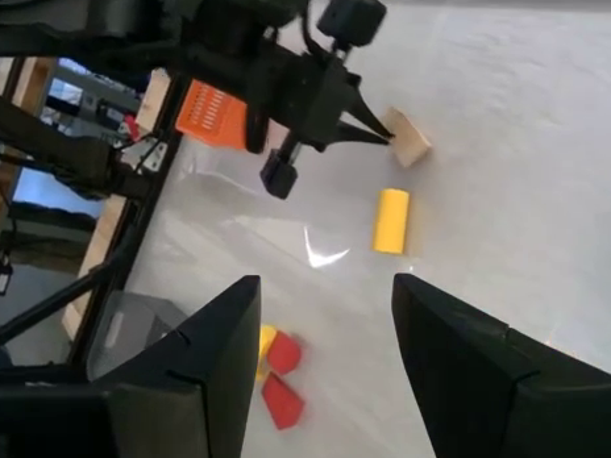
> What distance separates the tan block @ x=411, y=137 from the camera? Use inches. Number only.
17.2
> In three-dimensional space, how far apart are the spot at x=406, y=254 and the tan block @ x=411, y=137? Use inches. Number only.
4.7
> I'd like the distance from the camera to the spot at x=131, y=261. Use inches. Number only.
29.6
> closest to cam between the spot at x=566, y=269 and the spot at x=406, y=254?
spot at x=566, y=269
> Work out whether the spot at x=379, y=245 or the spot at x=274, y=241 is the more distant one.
spot at x=274, y=241
